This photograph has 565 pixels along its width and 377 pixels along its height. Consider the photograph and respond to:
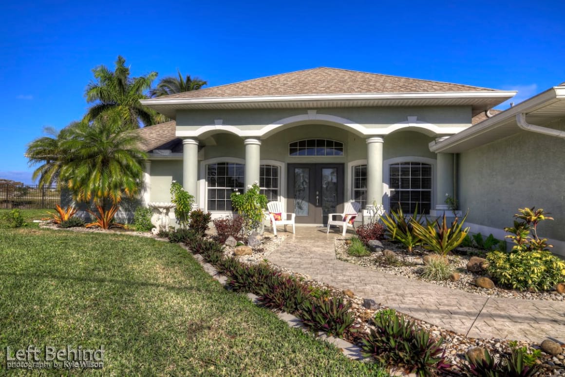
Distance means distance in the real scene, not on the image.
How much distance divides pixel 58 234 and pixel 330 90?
851cm

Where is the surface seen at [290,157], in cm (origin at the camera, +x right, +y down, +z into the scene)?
(30, -115, 1178)

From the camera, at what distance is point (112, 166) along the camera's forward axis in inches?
382

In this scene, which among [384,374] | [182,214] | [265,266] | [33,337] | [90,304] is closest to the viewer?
[384,374]

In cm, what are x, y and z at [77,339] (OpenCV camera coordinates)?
(-190, 140, 296)

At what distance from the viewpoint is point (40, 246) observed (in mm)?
6918

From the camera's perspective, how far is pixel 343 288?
4551 mm

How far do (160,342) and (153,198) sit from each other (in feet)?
29.9

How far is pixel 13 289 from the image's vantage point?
4176 mm

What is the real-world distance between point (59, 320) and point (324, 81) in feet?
30.4

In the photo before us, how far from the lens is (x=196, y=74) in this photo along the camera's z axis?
28172 millimetres

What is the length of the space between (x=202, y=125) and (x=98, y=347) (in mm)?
7729

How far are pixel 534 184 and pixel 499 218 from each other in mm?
1277

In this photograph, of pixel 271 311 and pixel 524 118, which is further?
pixel 524 118

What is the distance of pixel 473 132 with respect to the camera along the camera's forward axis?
21.8 feet

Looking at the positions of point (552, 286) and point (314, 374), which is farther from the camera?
point (552, 286)

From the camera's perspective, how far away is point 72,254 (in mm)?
6164

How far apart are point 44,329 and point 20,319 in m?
0.45

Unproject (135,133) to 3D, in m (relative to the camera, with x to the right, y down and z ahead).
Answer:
(-5.07, -1.90, 11.02)

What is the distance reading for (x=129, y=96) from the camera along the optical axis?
74.0ft

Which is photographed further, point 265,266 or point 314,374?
point 265,266

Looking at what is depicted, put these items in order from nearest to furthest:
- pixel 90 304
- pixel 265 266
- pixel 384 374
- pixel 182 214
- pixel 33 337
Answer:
pixel 384 374, pixel 33 337, pixel 90 304, pixel 265 266, pixel 182 214

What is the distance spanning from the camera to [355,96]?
8.62 m
